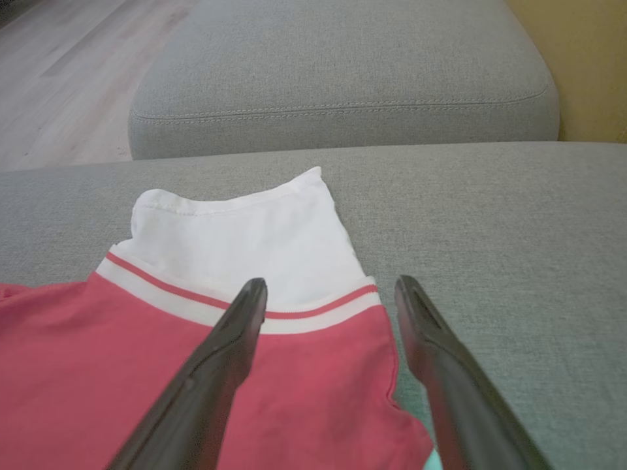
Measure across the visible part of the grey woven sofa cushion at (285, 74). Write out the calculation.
True size ≈ 50.1 cm
Opposite edges: (143, 81), (542, 62)
Size in the image = √((542 - 143)² + (81 - 62)²) = 399 px
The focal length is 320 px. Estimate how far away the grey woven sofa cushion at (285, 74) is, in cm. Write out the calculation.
Depth = focal length × true size / size in the image = 320 × 50.1 / 399 = 40.2 cm
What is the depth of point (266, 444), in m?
0.13
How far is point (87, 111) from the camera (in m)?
1.06
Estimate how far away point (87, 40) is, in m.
1.44
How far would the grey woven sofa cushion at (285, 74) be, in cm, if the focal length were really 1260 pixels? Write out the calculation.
Depth = focal length × true size / size in the image = 1260 × 50.1 / 399 = 158.2 cm
